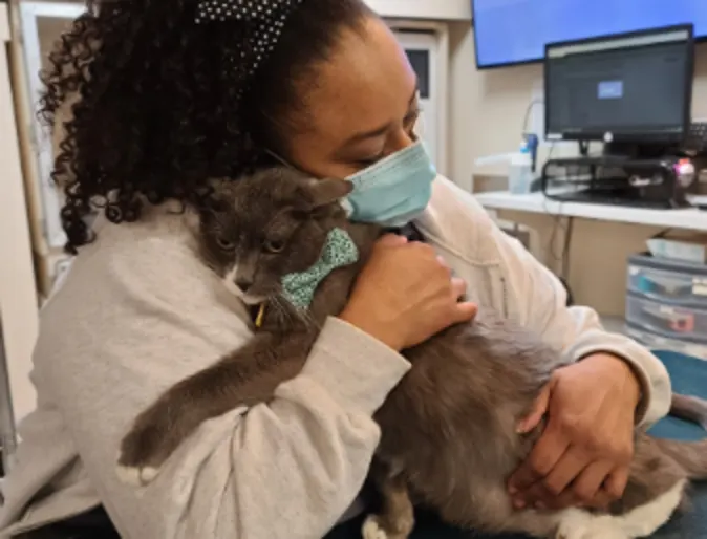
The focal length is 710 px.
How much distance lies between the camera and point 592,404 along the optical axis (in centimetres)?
99

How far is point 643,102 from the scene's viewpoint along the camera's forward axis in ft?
8.18

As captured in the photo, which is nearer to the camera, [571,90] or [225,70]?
[225,70]

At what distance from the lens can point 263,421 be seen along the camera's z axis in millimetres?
812

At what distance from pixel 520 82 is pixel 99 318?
2808 mm

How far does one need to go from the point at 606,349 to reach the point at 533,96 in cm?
231

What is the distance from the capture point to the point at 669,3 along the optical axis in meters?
2.46

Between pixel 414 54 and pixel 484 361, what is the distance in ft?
8.74

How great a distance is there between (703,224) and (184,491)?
6.36 feet

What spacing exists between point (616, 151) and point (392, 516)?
2.08 m

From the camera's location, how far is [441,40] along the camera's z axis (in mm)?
3506

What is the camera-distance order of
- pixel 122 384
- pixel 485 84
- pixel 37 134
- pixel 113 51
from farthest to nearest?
pixel 485 84 → pixel 37 134 → pixel 113 51 → pixel 122 384

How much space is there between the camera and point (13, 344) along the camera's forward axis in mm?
2434

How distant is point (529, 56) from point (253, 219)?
2383mm

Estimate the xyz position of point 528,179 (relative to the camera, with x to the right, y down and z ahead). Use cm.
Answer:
(75, -39, 307)

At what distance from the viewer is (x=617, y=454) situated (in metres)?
0.99

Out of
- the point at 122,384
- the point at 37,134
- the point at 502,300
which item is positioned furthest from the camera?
the point at 37,134

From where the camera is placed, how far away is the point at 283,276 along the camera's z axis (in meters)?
1.04

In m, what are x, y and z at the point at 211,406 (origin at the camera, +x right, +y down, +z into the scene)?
(-0.18, 0.17, 0.89)

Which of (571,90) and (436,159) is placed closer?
(571,90)

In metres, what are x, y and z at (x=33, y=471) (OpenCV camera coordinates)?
(-0.43, 0.27, 0.96)

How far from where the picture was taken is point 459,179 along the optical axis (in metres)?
3.74
